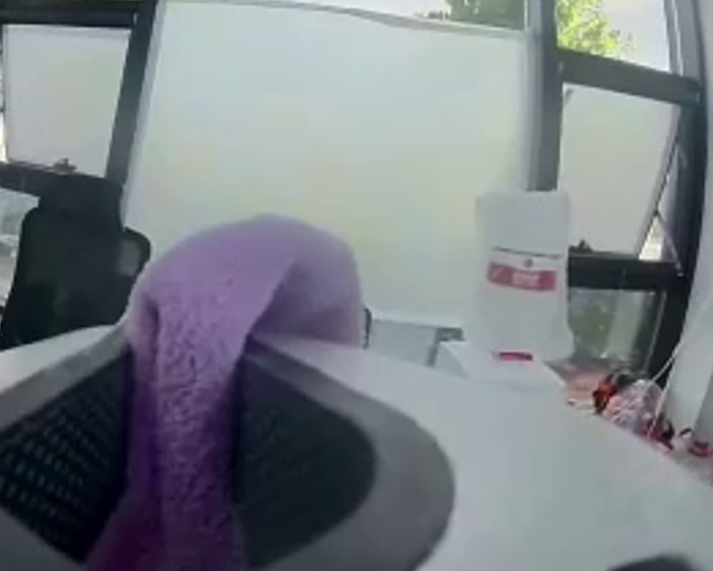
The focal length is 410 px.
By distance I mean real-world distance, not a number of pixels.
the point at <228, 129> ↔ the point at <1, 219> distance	121.0 centimeters
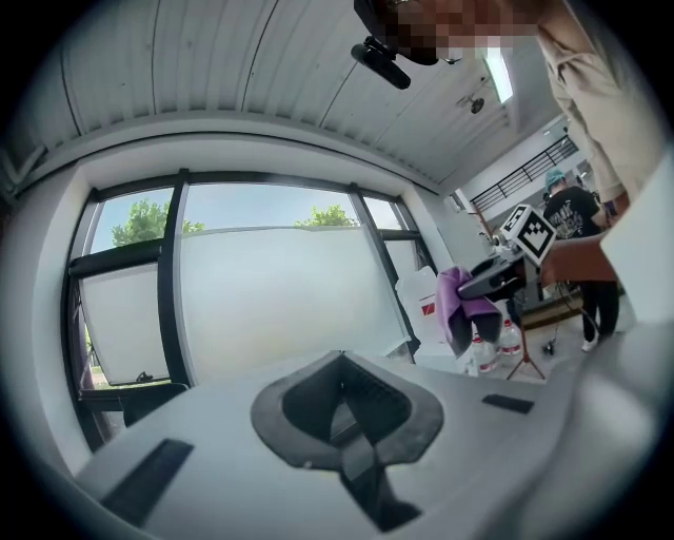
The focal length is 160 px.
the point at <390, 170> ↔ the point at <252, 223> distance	187.2 centimeters
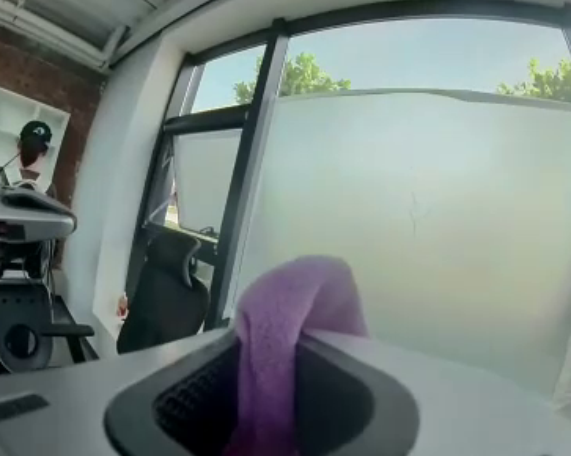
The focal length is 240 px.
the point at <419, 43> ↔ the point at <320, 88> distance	59.6 centimeters
